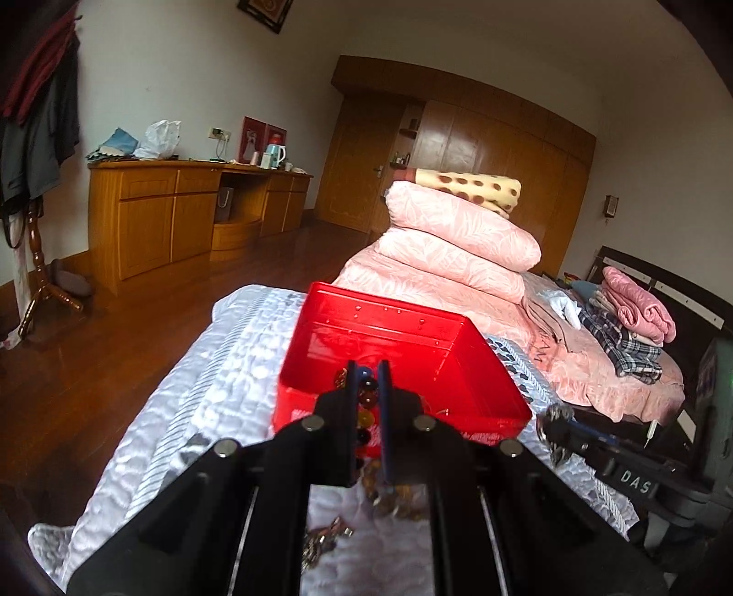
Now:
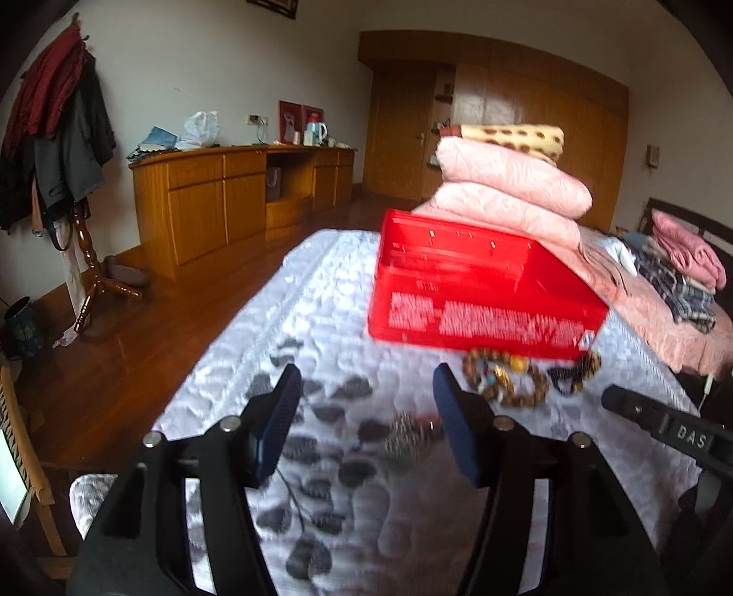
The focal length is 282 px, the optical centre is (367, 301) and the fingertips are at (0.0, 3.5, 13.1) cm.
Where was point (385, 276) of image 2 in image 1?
[286, 393]
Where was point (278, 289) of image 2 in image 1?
[193, 367]
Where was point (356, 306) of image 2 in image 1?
[265, 397]
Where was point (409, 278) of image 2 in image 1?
[308, 399]
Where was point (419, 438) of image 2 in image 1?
[309, 550]
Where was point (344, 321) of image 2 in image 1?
[251, 416]
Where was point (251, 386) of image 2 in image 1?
[162, 483]
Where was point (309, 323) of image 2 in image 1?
[218, 415]
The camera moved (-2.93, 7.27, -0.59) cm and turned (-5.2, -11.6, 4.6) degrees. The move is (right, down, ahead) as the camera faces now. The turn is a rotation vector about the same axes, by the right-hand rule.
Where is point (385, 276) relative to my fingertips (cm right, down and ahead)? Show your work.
In image 1: (286, 393)
Lens distortion: too large to triangulate
Depth by eye ≈ 21.5 cm
Right of the camera = (x − centre x) × depth ÷ focal length = (385 − 367) × 21.5 ÷ 282 = 1.4 cm
Down from the camera = (y − centre y) × depth ÷ focal length = (276 − 301) × 21.5 ÷ 282 = -1.9 cm
From the fingertips = (right, down, depth) − fingertips = (1.4, -1.9, 21.5) − (0.0, 3.5, 13.1) = (1.4, -5.4, 8.4) cm
If I closed now, would that point be between the fingertips? no
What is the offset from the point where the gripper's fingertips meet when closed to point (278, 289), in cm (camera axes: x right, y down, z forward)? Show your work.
In image 1: (193, 367)
Lens distortion: too large to triangulate
Depth by eye ≈ 30.5 cm
Right of the camera ≈ -10.0 cm
Down from the camera ≈ -1.3 cm
From the fingertips = (right, down, depth) − fingertips = (-10.0, -1.3, 30.5) − (0.0, 3.5, 13.1) = (-10.0, -4.8, 17.4) cm
If I closed now, would that point be between the fingertips? no
